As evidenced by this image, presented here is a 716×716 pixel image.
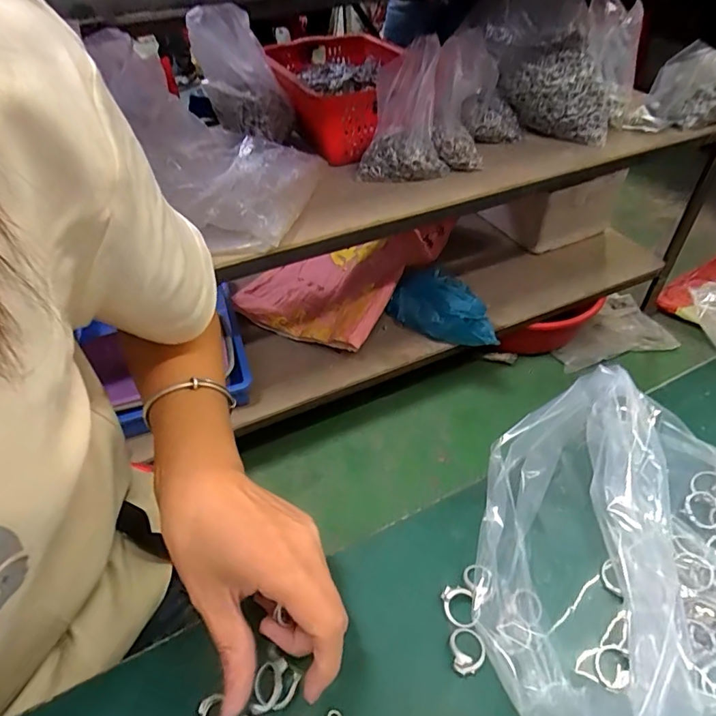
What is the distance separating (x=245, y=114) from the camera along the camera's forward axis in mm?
992

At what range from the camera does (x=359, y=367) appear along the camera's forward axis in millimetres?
1094

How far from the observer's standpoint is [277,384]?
112.3 cm

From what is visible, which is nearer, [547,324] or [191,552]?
[191,552]

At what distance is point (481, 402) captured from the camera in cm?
128.2

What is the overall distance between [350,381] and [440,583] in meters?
0.822

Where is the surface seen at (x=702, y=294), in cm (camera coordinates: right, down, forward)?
(27.9, -5.2, 38.3)

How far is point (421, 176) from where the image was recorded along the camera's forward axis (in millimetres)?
903

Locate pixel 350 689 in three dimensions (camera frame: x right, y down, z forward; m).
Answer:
(-0.004, 0.172, 0.245)

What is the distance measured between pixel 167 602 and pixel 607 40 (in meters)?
1.151

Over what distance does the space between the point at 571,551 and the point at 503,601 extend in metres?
0.062

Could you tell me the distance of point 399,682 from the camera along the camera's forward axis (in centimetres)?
24.6

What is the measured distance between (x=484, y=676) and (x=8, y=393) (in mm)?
260

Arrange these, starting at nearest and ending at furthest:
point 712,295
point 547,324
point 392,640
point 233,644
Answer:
point 233,644, point 392,640, point 712,295, point 547,324

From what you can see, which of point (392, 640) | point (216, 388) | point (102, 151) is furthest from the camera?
point (216, 388)

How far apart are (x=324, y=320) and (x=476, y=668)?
969mm

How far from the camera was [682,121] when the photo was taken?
0.954 m

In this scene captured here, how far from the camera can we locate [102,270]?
0.222 meters

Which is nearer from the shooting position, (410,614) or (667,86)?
(410,614)

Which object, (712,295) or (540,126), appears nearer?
(712,295)

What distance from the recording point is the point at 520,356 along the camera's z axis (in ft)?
4.397

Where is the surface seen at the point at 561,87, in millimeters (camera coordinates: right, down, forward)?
(392, -521, 910)

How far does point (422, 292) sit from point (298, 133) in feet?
1.480
